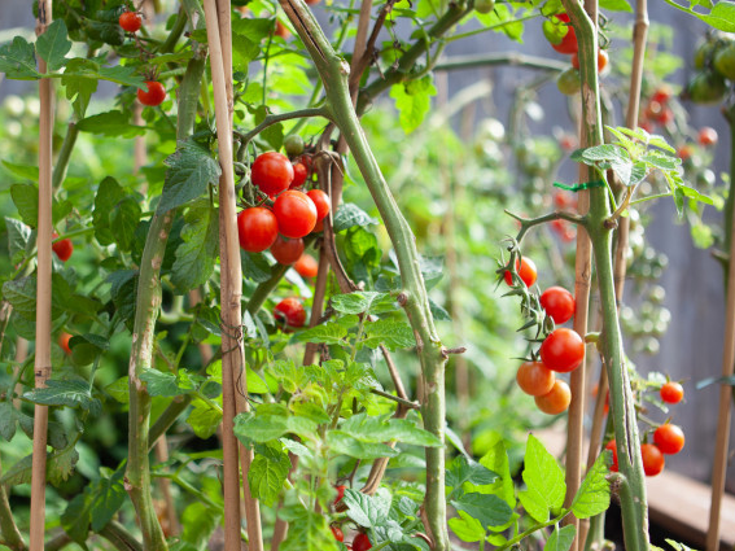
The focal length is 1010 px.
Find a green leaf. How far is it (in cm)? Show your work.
Pixel: (196, 246)
Edges: (183, 294), (208, 200)
Apparent span = √((208 − 183)² + (294 − 200)²) = 97 px
Real span ≈ 6.7 cm
Distance from the camera = focal length × real span / apparent span = 1010 × 6.7 / 97 = 69.8 cm
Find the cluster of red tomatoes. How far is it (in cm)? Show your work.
Pixel: (284, 221)
Edges: (278, 152), (291, 326)
Apparent span = √((291 − 278)² + (326 − 152)²) = 174 px
Real span ≈ 12.0 cm
Distance from the camera = focal length × real span / apparent span = 1010 × 12.0 / 174 = 69.7 cm
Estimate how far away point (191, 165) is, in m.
0.664
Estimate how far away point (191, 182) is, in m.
0.657
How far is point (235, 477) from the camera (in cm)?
68.2
